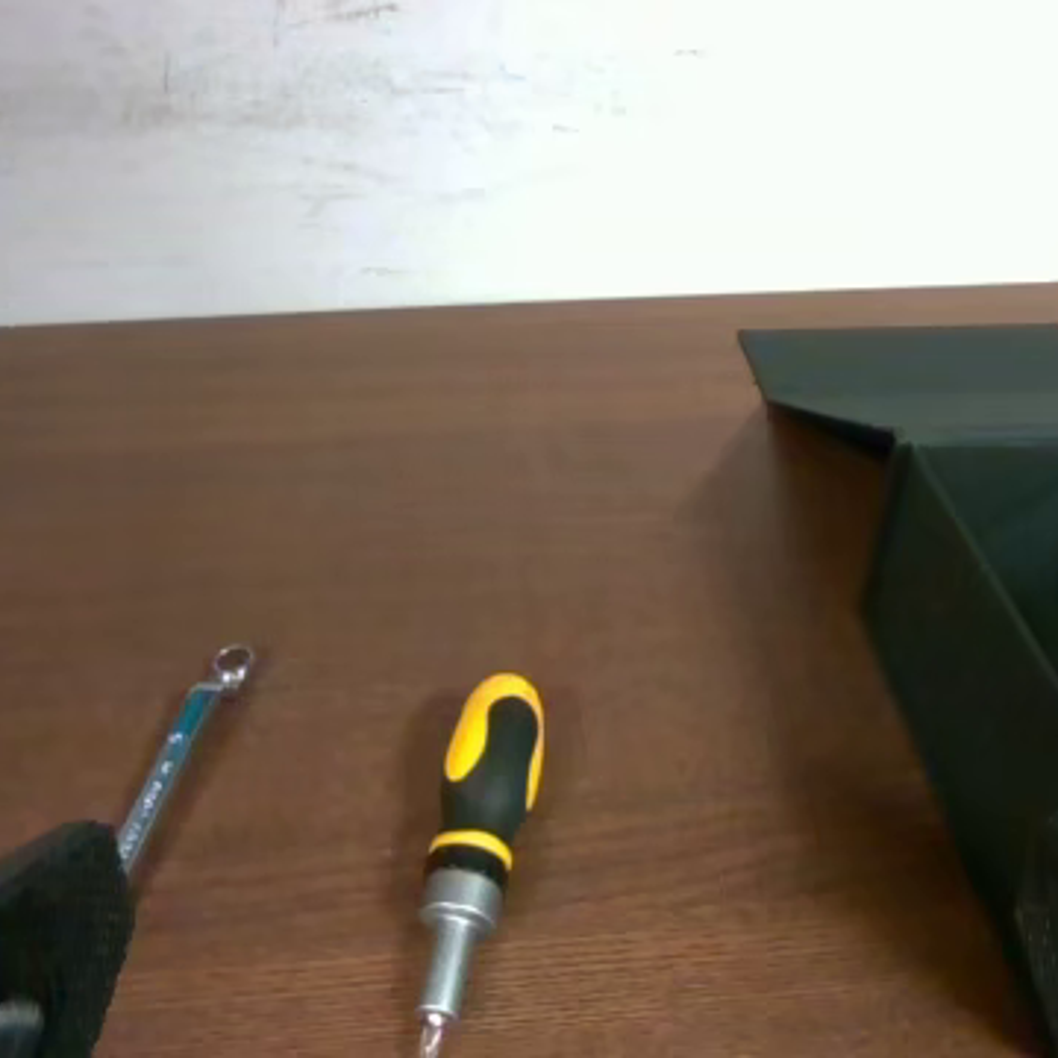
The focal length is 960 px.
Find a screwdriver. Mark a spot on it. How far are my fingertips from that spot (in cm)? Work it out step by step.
Where the fingertips would meet: pixel (570, 868), depth ≈ 9.5 cm
Screwdriver: pixel (498, 747), depth ≈ 29.3 cm
Forward = object depth - fingertip depth = 29.3 - 9.5 = 19.8 cm
Right of the fingertips ≈ -2.4 cm
Down from the fingertips ≈ 3.3 cm
Total distance = √(forward² + right² + down²) = √(19.8² + (-2.4)² + 3.3²) = 20.2 cm
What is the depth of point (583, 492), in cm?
44.8
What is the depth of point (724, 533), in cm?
42.4
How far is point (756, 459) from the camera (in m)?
0.47
